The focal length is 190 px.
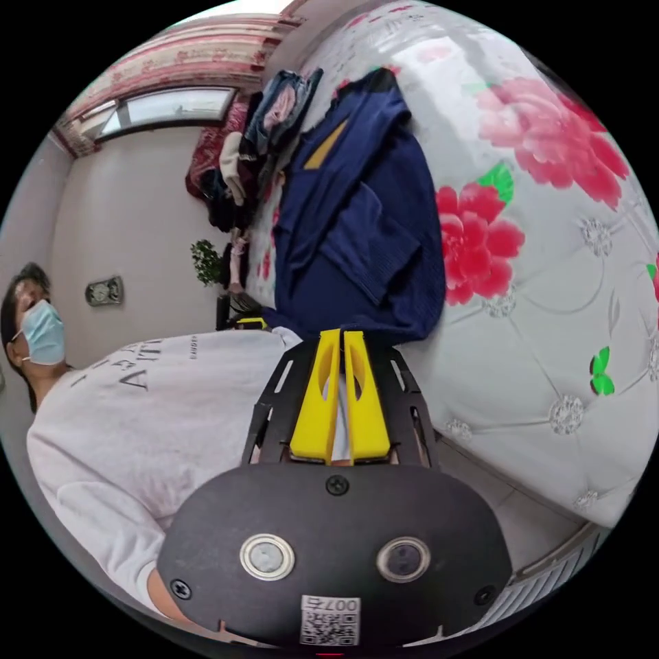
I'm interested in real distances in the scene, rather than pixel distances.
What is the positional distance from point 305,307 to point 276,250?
29.0 centimetres

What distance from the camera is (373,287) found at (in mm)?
251

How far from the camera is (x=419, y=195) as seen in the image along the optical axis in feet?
0.570

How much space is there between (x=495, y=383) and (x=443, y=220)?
16.9cm

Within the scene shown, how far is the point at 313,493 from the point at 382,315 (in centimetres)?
22.5

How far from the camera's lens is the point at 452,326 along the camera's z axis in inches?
6.63

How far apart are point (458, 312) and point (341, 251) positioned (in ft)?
0.696

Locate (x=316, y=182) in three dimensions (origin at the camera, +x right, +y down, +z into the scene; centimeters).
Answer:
(-3.0, -34.6, 34.9)

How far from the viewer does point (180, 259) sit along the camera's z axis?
1.516 meters

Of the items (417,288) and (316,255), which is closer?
(417,288)

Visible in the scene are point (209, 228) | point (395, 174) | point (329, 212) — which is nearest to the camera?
point (395, 174)

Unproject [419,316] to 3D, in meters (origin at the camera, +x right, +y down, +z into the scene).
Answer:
(0.096, -0.022, 0.195)

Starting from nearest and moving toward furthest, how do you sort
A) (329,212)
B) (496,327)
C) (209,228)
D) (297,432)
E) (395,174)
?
1. (297,432)
2. (496,327)
3. (395,174)
4. (329,212)
5. (209,228)

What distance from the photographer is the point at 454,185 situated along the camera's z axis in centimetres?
14.0

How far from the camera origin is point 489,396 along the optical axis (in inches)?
5.27

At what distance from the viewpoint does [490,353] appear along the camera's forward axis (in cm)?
13.5

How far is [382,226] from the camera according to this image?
0.740 feet

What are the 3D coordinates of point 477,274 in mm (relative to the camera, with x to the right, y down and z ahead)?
(137, -58, 142)

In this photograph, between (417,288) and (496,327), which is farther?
(417,288)

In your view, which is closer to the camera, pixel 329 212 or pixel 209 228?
pixel 329 212

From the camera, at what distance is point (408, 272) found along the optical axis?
0.673 feet

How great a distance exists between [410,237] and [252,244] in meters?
1.123

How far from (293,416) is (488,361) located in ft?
0.556
